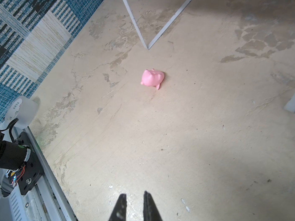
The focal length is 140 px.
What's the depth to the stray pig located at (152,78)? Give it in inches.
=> 10.4 inches
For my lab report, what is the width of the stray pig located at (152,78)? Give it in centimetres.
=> 4.1 centimetres
